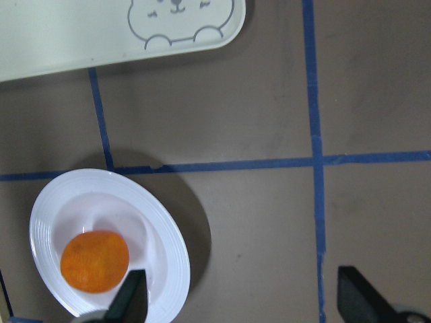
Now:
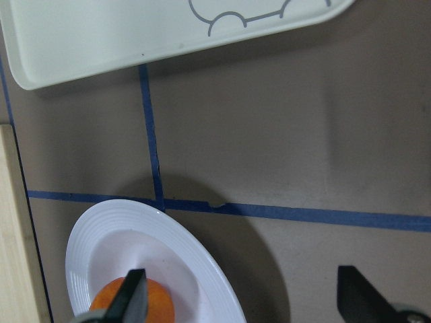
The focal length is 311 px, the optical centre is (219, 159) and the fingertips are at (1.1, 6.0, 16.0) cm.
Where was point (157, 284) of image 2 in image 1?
[113, 234]
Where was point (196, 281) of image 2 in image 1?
[144, 225]
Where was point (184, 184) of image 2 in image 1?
[130, 154]
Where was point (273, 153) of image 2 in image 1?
[194, 128]
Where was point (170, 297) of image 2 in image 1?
[124, 242]
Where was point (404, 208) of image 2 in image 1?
[269, 155]
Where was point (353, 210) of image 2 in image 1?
[243, 159]
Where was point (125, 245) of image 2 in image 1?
[84, 208]
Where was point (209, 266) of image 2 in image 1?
[156, 206]
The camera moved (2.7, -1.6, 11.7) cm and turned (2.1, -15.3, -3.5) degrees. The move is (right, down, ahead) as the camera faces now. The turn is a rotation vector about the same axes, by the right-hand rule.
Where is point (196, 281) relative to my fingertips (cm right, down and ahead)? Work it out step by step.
Match in image 1: (144, 225)
Lens distortion: small
Without the rotation = (144, 225) rotated by (-2.1, 15.3, 3.5) degrees = (224, 233)
Parallax in y = 233 - 281 = -48 px
Pixels from centre = 233 - 159 = 74 px
Depth = (focal length * move down - pixels from centre * move ahead) / parallax = (311 * (-1.6) - 74 * 11.7) / (-48) = (-497.6 - 865.8) / (-48) = -1363.4 / (-48) = 28.4 cm
Right of the camera = (x - centre x) * depth / focal length = (196 - 219) * 28.4 / 311 = -2.1 cm
Down from the camera = (y - centre y) * depth / focal length = (281 - 159) * 28.4 / 311 = 11.1 cm
From the fingertips = (right, down, depth) - fingertips = (-2.1, 11.1, 28.4) - (1.1, 6.0, 16.0) = (-3.2, 5.1, 12.4) cm
Between the fingers? no
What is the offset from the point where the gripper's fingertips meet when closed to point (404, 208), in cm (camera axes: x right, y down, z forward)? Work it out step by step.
Match in image 1: (269, 155)
Lens distortion: small
Without the rotation = (269, 155) rotated by (-2.1, 15.3, 3.5) degrees = (360, 173)
Parallax in x = 360 - 404 = -44 px
Pixels from centre = 360 - 219 = 141 px
Depth = (focal length * move right - pixels from centre * move ahead) / parallax = (311 * 2.7 - 141 * 11.7) / (-44) = (839.7 - 1649.7) / (-44) = -810 / (-44) = 18.4 cm
Right of the camera = (x - centre x) * depth / focal length = (404 - 219) * 18.4 / 311 = 10.9 cm
Down from the camera = (y - centre y) * depth / focal length = (208 - 159) * 18.4 / 311 = 2.9 cm
From the fingertips = (right, down, depth) - fingertips = (10.9, 2.9, 18.4) - (1.1, 6.0, 16.0) = (9.8, -3.1, 2.4) cm
Between the fingers? no
